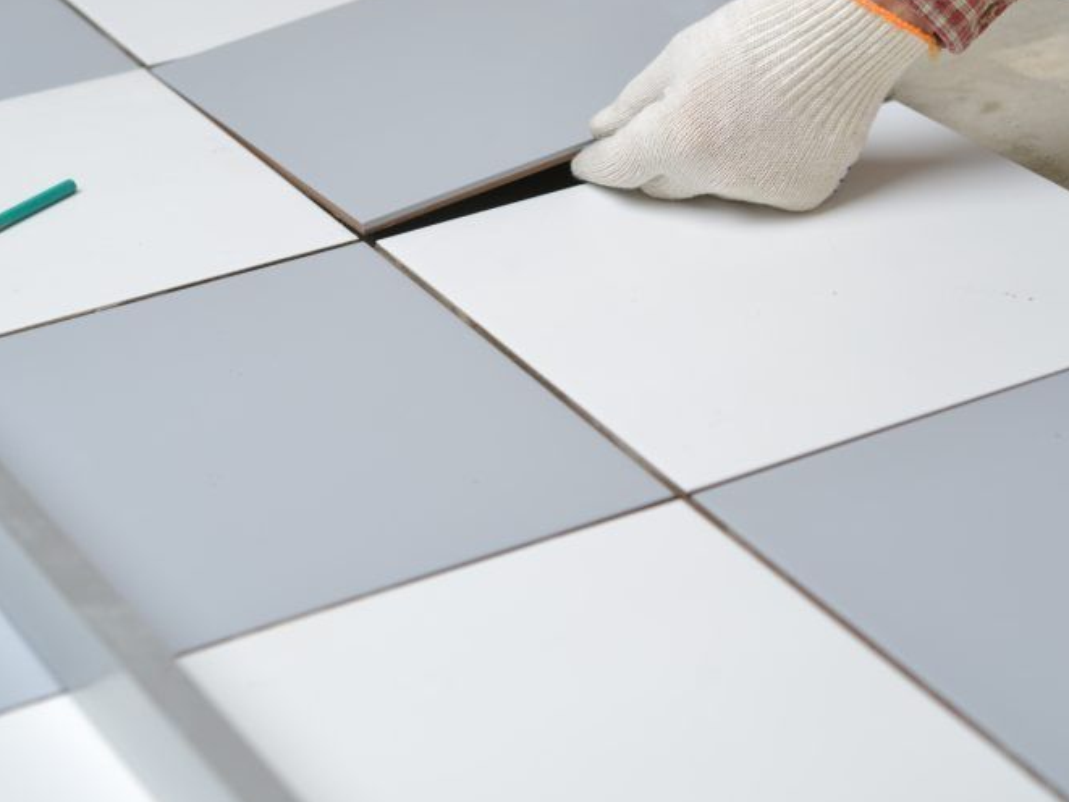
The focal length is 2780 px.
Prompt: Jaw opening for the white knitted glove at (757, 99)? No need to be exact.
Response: 0.1m

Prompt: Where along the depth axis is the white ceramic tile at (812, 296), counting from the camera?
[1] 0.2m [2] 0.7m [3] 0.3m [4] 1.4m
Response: [4]

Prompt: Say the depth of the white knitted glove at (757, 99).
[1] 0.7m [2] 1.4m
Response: [2]

